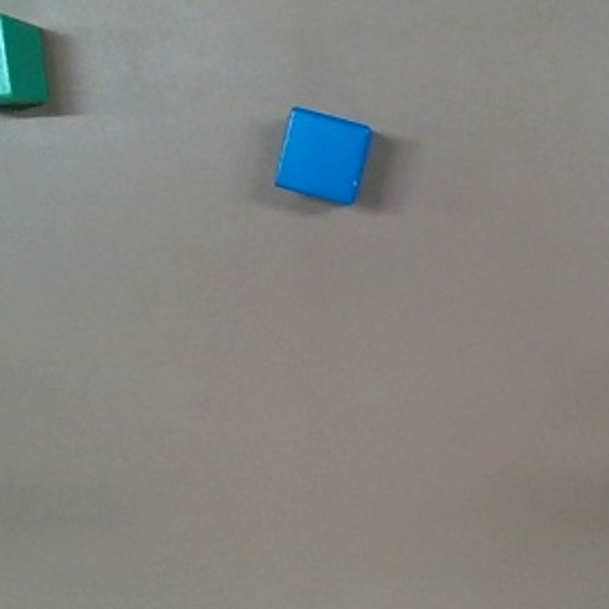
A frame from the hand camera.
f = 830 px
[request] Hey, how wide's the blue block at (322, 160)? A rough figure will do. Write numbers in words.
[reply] two inches
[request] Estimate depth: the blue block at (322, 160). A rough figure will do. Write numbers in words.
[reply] nineteen inches
